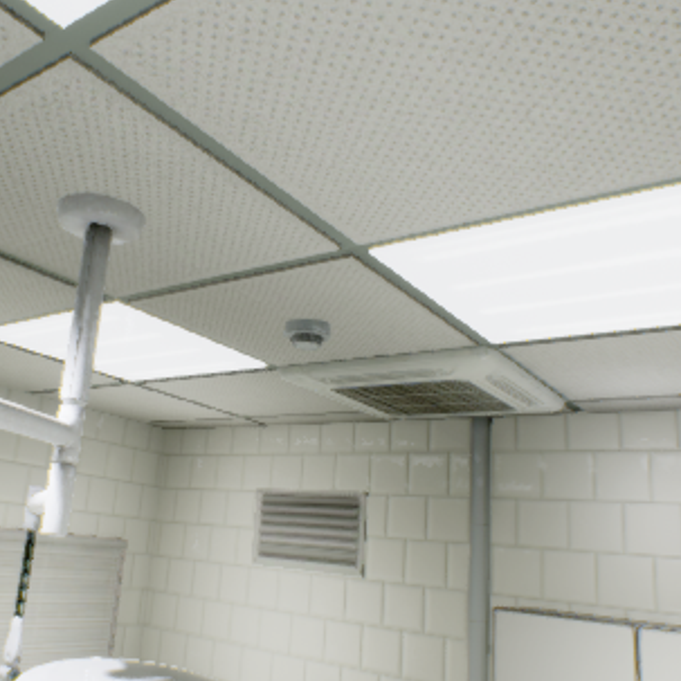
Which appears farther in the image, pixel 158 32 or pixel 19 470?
pixel 19 470

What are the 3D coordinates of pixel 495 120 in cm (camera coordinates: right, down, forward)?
(28, -41, 144)

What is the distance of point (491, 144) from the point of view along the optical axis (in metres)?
1.52

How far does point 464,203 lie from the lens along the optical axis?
1.76 m

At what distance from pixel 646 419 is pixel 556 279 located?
1873 mm

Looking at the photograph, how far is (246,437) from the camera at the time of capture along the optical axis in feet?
16.4

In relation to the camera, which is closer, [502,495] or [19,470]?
[502,495]

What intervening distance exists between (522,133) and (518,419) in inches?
110

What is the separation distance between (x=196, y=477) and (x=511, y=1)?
4466 millimetres

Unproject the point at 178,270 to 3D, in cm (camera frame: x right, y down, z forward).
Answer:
(-52, -22, 223)

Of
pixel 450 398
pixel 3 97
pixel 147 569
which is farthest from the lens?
pixel 147 569

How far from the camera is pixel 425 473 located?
13.9 ft

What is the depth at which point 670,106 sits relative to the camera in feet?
4.58

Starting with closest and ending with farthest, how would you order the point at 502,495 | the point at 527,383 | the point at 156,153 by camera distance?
the point at 156,153, the point at 527,383, the point at 502,495

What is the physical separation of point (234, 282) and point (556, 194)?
40.3 inches

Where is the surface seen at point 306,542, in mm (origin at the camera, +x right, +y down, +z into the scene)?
(-233, 1284, 4502)

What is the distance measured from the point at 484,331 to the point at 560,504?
61.6 inches

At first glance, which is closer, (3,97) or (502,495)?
(3,97)

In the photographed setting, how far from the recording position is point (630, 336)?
8.70ft

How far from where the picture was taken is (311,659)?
168 inches

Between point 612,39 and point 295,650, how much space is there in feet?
13.1

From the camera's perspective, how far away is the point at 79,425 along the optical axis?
1696 millimetres

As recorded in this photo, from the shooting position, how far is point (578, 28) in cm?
120
